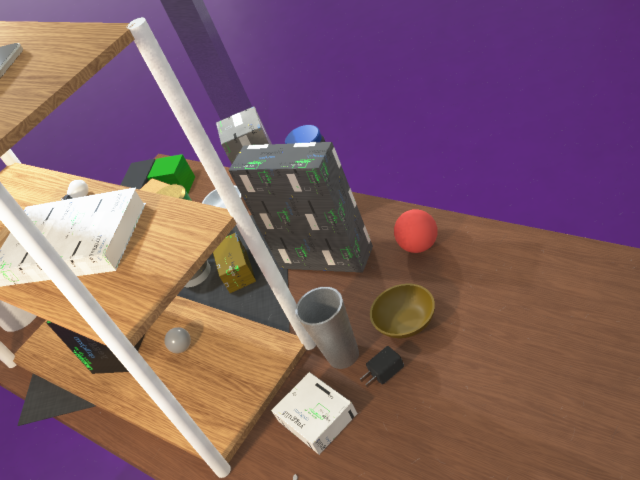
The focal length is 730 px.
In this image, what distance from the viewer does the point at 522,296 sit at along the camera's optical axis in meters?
1.01

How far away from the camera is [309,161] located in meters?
1.01

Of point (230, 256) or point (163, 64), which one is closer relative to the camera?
point (163, 64)

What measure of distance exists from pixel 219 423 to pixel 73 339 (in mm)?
267

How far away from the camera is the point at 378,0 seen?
341.9 cm

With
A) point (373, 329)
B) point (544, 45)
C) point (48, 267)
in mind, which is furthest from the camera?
point (544, 45)

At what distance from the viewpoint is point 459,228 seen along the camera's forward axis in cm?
114.2

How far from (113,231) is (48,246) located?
217mm

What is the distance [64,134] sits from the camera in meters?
3.49

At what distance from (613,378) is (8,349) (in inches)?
37.62

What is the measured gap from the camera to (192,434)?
2.915 ft

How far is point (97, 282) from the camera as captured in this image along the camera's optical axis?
34.79 inches

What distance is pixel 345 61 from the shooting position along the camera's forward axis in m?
3.12

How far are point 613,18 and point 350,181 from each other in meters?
1.18

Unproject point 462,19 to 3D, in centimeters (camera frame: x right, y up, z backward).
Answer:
(59.6, 92.2, -304.9)

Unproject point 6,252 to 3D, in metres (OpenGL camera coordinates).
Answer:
(-0.406, -0.016, -0.943)

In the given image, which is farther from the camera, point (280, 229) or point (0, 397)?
point (0, 397)

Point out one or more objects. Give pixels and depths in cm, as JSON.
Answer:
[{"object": "block", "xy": [173, 171], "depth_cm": 141.7}]
